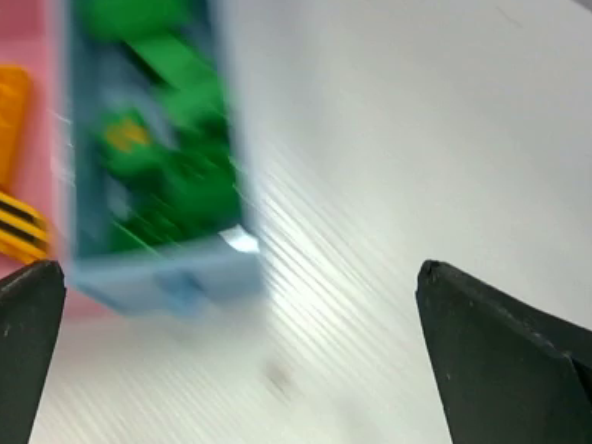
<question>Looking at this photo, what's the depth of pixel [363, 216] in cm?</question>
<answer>30 cm.</answer>
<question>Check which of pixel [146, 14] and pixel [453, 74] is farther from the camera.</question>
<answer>Pixel [453, 74].</answer>
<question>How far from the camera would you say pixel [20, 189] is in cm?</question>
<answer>30 cm.</answer>
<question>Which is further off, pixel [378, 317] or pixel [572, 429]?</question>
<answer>Pixel [378, 317].</answer>
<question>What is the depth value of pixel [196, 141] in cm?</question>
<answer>28 cm.</answer>
